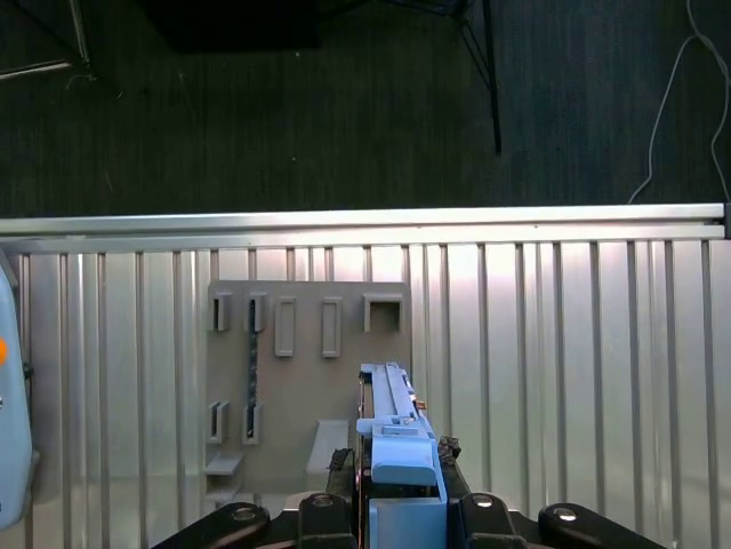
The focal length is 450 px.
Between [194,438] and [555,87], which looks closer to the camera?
[194,438]

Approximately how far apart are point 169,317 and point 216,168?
3.055 feet

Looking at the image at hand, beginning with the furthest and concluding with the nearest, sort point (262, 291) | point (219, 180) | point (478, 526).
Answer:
1. point (219, 180)
2. point (262, 291)
3. point (478, 526)

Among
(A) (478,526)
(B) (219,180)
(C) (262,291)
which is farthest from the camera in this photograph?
(B) (219,180)

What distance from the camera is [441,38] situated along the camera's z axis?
4.287 ft

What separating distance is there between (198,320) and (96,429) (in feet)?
0.508

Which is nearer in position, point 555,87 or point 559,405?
point 559,405

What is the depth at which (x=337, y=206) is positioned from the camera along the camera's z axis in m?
1.299

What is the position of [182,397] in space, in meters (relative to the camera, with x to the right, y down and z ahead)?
(-0.190, 0.122, 0.466)

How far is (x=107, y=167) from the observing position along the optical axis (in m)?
1.294

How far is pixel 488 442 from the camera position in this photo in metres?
0.469

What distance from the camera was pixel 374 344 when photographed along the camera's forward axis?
0.462 meters

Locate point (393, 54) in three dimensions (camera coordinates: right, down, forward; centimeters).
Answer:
(8.0, -65.3, 130.4)

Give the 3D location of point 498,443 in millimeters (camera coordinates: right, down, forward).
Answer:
(139, 170, 469)

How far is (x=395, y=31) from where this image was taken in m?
1.304

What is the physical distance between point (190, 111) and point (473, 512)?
4.637 feet

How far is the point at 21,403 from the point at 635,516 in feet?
2.064

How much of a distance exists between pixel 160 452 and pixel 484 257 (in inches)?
15.48

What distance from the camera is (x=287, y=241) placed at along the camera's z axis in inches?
18.45

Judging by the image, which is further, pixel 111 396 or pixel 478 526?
pixel 111 396

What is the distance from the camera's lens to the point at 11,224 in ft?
1.521

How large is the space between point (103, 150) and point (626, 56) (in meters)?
1.560

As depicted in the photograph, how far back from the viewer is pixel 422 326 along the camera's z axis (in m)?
0.470
